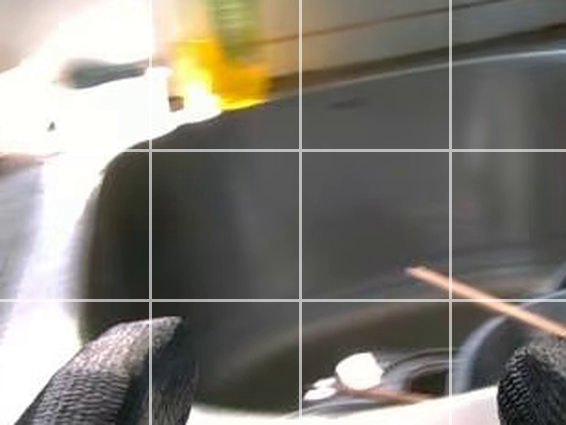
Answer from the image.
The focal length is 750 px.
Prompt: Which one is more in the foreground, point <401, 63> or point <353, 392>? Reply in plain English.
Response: Going with point <353, 392>.

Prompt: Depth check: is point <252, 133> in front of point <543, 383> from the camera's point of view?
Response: no

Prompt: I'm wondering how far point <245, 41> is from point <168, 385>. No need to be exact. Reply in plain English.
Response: Around 51 cm.

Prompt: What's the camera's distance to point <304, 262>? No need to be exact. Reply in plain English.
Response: 62 cm.

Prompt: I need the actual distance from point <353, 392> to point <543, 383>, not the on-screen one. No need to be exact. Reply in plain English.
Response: 47 cm or so.

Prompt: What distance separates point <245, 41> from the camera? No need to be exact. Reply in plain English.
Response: Roughly 57 cm from the viewpoint.

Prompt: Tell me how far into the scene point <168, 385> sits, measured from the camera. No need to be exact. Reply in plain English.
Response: Looks like 9 cm.

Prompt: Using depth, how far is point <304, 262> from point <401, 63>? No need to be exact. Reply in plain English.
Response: Somewhere around 19 cm.

